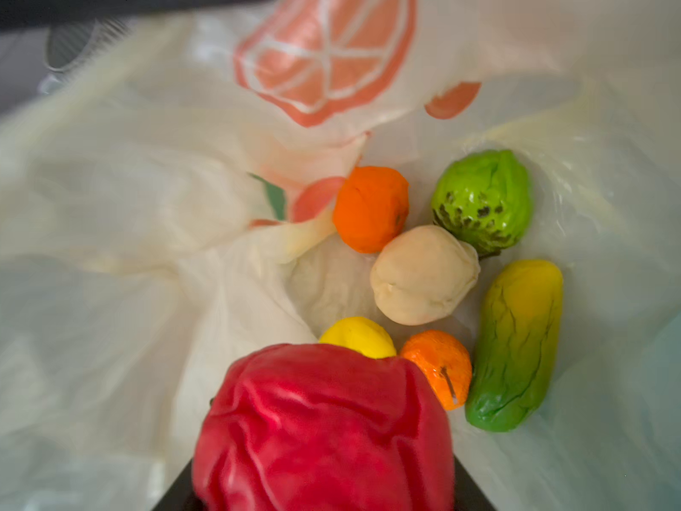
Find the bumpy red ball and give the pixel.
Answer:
[321, 433]

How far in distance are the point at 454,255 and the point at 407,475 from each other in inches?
6.65

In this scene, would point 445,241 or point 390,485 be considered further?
point 445,241

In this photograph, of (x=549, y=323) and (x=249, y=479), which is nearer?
(x=249, y=479)

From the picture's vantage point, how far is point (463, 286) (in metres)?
0.209

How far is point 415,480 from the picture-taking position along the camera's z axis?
59mm

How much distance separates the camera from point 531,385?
0.192 meters

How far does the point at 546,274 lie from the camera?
205mm

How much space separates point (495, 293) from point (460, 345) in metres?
0.045

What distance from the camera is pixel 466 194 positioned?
0.679ft

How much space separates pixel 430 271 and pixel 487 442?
13.6cm

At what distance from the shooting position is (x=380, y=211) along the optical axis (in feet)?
0.741

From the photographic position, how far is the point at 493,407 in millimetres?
196

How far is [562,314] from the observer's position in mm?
233

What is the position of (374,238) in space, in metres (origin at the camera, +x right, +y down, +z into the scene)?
(0.027, -0.012, 0.232)

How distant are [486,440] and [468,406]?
0.041 metres

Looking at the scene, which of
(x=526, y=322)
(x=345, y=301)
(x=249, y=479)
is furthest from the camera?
(x=345, y=301)

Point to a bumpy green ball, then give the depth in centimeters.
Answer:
[484, 202], 20.2 centimeters

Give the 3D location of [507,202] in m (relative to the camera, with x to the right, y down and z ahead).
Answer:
(0.112, -0.032, 0.199)
